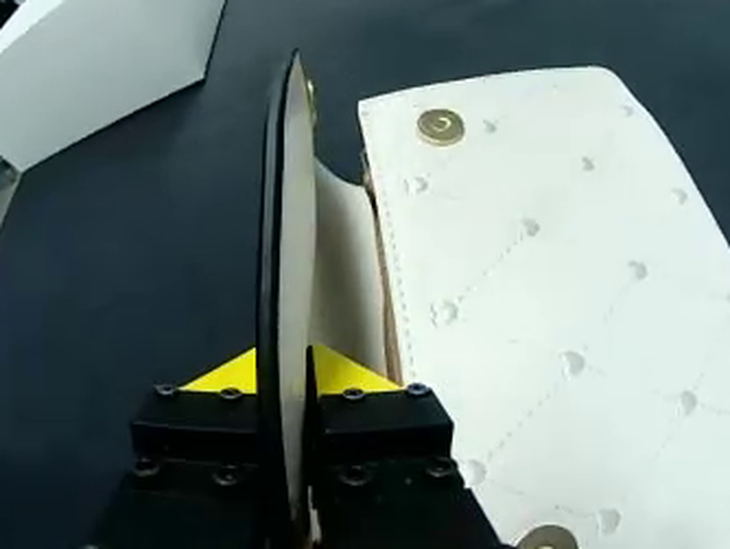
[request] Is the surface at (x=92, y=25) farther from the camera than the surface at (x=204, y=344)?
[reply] Yes
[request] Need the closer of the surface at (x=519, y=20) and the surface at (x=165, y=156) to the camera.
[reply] surface at (x=519, y=20)
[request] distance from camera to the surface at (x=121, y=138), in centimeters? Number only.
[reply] 40.3
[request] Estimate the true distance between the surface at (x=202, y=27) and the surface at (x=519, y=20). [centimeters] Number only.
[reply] 31.9
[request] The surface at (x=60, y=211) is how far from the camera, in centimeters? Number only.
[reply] 38.4
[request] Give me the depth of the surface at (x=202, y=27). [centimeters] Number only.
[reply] 40.9
